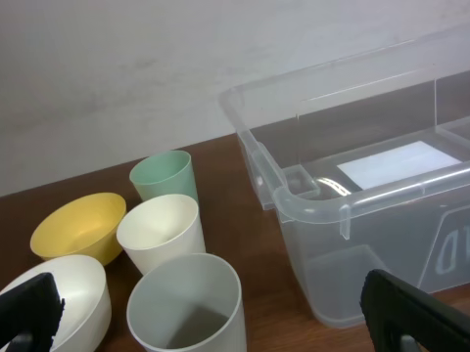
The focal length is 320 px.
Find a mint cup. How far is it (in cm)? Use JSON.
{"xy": [162, 184], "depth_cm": 34.1}
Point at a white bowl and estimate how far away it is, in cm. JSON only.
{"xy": [77, 270], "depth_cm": 32.7}
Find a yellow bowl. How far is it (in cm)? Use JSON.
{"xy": [74, 231], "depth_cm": 43.0}
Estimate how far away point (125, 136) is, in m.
0.603
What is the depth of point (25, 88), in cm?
54.7
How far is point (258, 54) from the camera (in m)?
0.561
